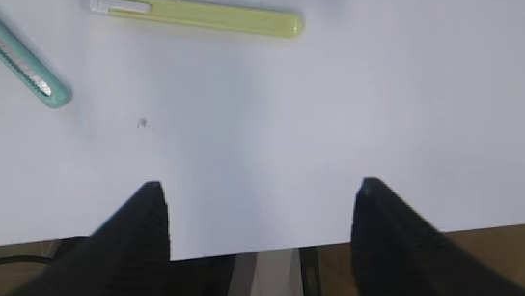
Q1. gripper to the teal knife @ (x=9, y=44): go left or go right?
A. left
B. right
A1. A.

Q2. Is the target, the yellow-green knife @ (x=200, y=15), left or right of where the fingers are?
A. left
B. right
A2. A.

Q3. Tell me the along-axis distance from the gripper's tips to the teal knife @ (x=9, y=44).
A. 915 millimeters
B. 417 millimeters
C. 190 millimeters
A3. C.

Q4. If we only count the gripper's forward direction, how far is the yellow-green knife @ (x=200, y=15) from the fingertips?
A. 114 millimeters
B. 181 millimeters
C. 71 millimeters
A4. B.

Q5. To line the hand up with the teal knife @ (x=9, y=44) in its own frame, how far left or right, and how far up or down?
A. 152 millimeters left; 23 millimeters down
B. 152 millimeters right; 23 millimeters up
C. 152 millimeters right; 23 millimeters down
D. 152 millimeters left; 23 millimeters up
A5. A.

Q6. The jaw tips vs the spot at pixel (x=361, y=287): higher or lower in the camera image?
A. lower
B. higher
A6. B.

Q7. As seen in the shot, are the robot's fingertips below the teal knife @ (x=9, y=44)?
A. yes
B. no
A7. A.

